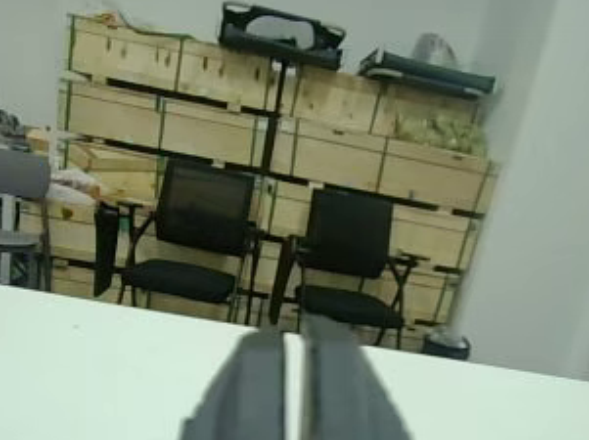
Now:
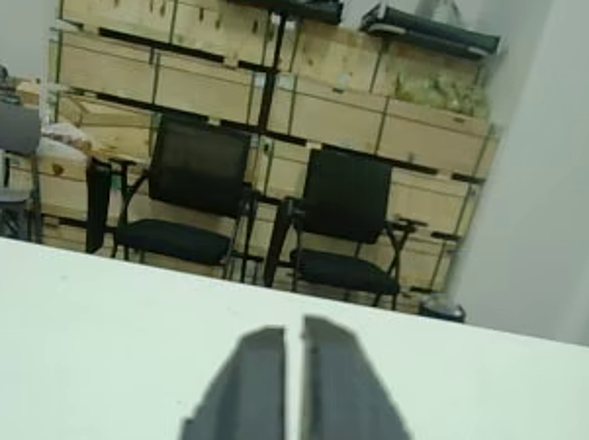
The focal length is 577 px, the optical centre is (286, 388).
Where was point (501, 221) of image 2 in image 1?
[503, 255]
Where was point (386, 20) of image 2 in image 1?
[384, 64]
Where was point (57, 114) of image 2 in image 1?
[67, 160]
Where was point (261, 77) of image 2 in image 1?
[263, 121]
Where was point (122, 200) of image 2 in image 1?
[129, 241]
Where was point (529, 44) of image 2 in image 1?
[524, 83]
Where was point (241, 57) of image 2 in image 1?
[244, 103]
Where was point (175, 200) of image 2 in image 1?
[181, 240]
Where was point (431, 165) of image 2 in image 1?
[432, 201]
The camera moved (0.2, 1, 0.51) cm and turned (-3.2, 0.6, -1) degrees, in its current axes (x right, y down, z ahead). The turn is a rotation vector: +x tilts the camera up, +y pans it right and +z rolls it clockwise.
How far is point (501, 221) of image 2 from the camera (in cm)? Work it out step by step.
Match in image 1: (503, 255)
Lens distortion: small
Without the rotation = (503, 255) rotated by (3.2, -0.6, 1) degrees = (502, 225)
Disparity in y = 225 - 221 = 4 px, too small to triangulate
Depth by eye ≈ 233.3 cm
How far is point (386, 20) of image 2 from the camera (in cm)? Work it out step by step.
Match in image 1: (384, 64)
Lens distortion: small
Without the rotation = (384, 64) rotated by (3.2, -0.6, 1) degrees = (387, 23)
Disparity in y = 23 - 20 = 3 px, too small to triangulate
Depth by eye ≈ 227.2 cm
